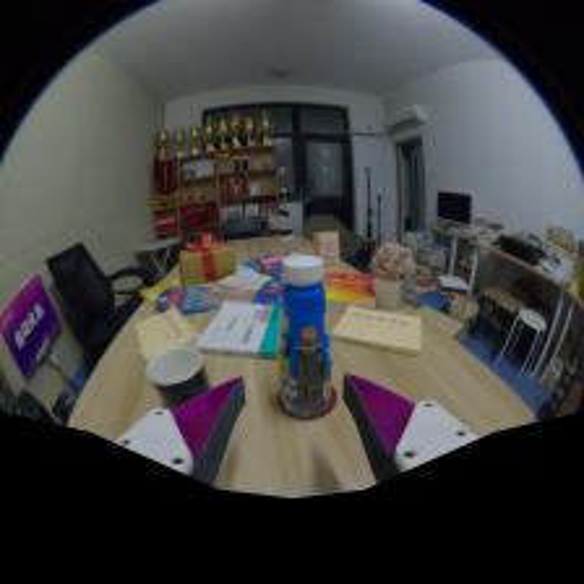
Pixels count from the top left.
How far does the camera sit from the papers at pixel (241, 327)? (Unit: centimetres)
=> The papers at pixel (241, 327) sits about 48.7cm away.
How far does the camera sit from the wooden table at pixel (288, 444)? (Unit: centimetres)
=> The wooden table at pixel (288, 444) sits about 24.1cm away.
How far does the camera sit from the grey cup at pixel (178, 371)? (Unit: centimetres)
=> The grey cup at pixel (178, 371) sits about 27.5cm away.
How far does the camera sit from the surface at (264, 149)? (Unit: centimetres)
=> The surface at (264, 149) sits about 270.8cm away.
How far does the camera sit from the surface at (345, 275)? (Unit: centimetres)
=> The surface at (345, 275) sits about 74.9cm away.
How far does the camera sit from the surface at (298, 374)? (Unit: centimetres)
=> The surface at (298, 374) sits about 24.3cm away.
